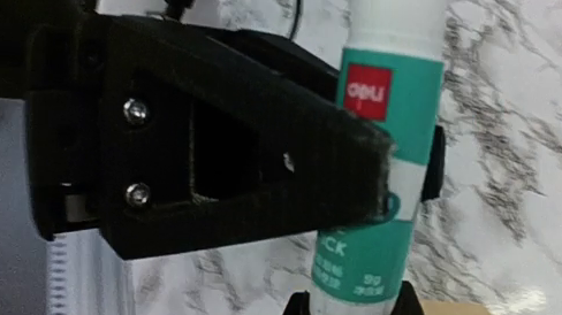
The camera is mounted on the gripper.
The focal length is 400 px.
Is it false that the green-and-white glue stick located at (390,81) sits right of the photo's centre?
no
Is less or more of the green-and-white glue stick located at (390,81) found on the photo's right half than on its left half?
more
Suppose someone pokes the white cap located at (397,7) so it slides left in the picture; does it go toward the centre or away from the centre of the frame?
toward the centre
